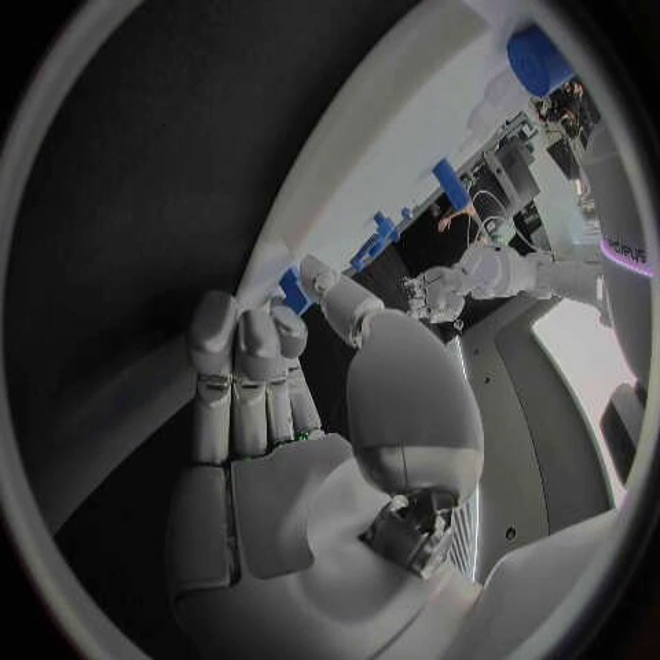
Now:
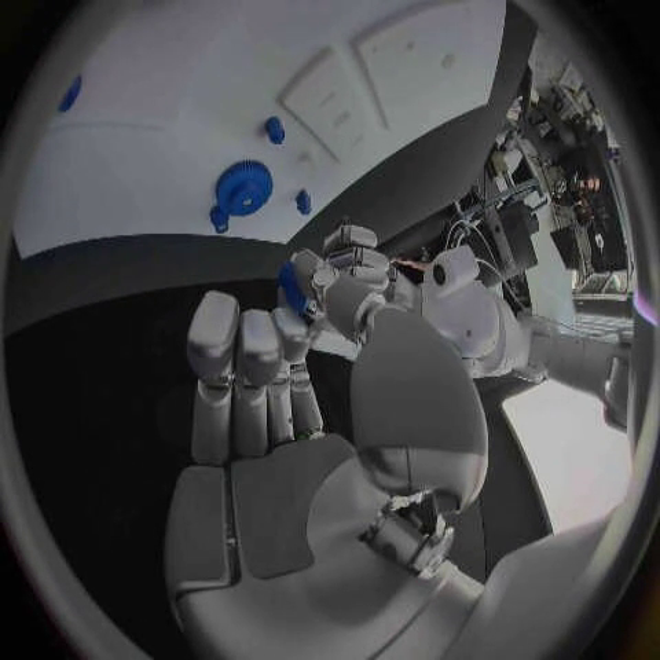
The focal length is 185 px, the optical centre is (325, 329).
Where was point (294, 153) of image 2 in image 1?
[401, 212]
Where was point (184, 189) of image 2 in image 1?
[350, 253]
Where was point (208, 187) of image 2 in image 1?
[359, 247]
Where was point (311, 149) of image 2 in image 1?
[408, 207]
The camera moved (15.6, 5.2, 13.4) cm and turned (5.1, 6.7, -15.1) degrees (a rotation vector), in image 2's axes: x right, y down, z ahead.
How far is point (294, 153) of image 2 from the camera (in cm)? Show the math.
In image 1: (401, 212)
Lens distortion: too large to triangulate
Depth ≈ 15.8 cm
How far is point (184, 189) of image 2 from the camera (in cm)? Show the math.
In image 1: (350, 253)
Lens distortion: too large to triangulate
Depth ≈ 12.6 cm
